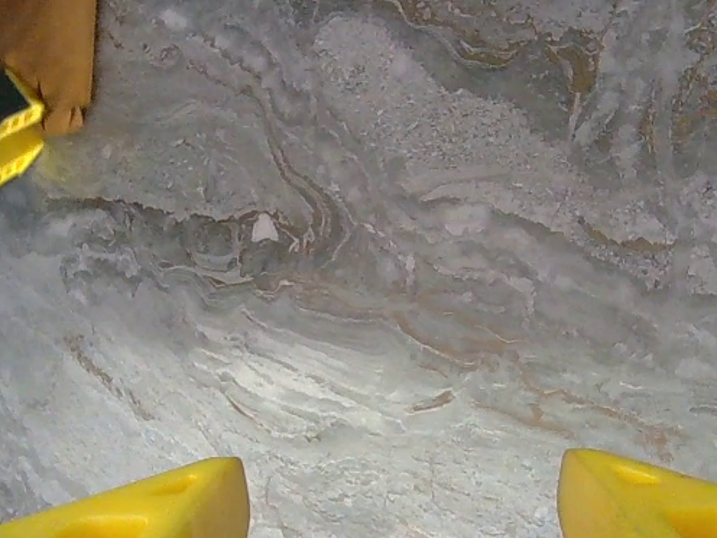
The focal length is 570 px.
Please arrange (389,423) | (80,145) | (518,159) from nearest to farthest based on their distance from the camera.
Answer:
(518,159) → (389,423) → (80,145)

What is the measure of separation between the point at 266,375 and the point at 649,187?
0.762ft

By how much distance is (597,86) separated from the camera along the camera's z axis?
0.240m

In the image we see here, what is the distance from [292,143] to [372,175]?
0.062 meters

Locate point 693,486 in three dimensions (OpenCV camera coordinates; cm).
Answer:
(4.5, 2.9, 7.3)

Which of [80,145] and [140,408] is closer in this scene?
[140,408]

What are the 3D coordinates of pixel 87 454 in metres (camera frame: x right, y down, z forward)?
(-0.207, 0.142, 0.444)

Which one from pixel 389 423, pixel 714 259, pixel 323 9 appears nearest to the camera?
pixel 714 259

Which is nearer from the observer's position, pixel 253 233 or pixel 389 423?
pixel 389 423

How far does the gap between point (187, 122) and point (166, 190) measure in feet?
0.161

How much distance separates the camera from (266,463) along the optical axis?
34.0cm

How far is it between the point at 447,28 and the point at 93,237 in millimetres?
317

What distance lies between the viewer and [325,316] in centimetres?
32.0

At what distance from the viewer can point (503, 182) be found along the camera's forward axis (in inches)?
10.37

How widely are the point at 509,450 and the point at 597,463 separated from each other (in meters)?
0.187

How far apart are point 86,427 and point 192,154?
0.754 feet

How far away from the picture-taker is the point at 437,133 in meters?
0.284

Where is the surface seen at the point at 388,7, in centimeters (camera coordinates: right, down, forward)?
(1.6, -14.2, 30.4)

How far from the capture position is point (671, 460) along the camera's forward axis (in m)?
0.219

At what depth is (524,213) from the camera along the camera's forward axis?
25.7 centimetres

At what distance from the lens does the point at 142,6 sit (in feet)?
1.400

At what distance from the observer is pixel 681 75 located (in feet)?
0.726
